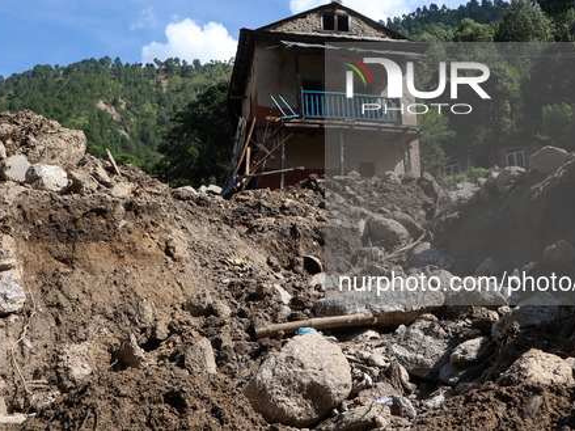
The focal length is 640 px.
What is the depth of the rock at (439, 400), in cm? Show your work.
Opposite edges: (426, 408), (450, 389)
True size ≈ 28.7 cm
Apparent size = √((450 - 426)² + (408 - 389)²) = 31 px
Depth = focal length · true size / apparent size = 640 · 28.7 / 31 = 592.5 cm
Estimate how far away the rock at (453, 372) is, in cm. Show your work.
Opposite edges: (439, 369), (462, 379)
True size ≈ 24.9 cm
Apparent size = √((462 - 439)² + (379 - 369)²) = 25 px
Depth = focal length · true size / apparent size = 640 · 24.9 / 25 = 637.4 cm
